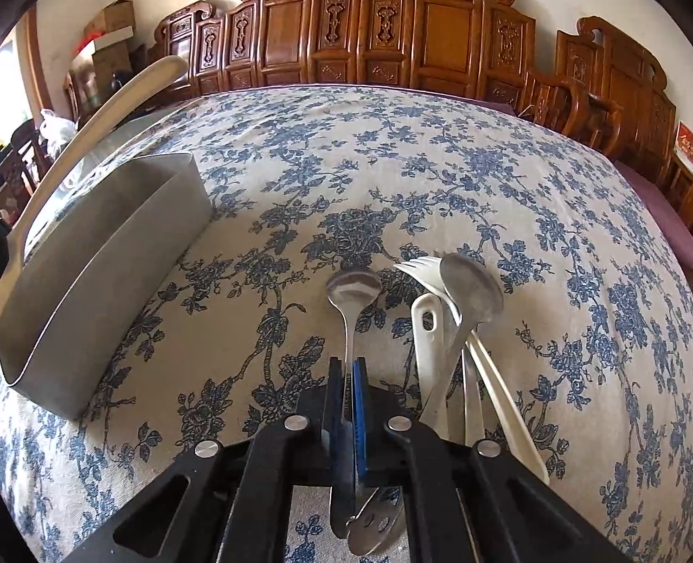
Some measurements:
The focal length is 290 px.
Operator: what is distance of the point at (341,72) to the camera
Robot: roughly 38.0in
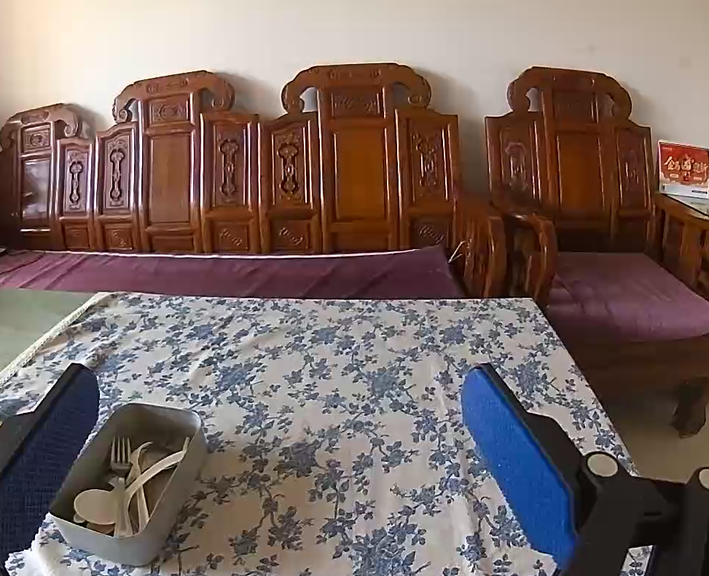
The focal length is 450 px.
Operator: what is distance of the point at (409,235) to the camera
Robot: roughly 59.6in
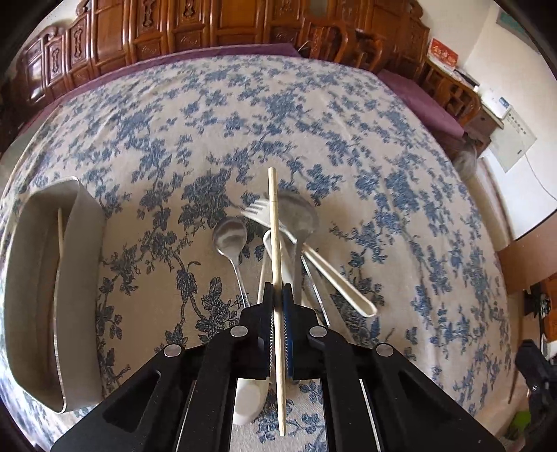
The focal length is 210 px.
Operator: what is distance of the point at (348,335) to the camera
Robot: roughly 5.9in
